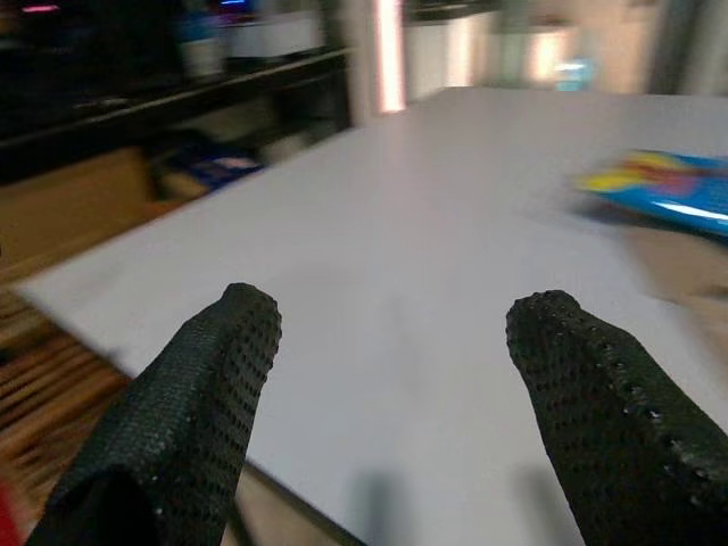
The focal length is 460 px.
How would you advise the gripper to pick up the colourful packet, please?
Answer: Gently, without crushing it
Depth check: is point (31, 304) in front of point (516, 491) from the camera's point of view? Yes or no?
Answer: No.
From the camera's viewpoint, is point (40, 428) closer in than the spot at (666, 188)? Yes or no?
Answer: No.
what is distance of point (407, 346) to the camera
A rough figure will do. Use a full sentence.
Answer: In camera coordinates, point (407, 346) has a depth of 248mm.
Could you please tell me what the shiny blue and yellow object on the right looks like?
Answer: A plastic snack packet
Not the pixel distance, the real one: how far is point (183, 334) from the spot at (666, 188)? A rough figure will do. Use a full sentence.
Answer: The estimated distance from the spot at (666, 188) to point (183, 334) is 331mm.
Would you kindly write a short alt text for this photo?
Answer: Two dark, textured gripper fingers reach over a mostly bare white tabletop in a blurry room.
